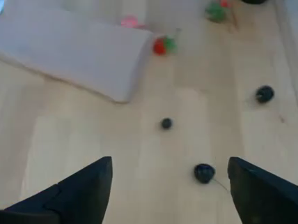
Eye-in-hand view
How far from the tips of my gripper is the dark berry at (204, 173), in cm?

18 cm

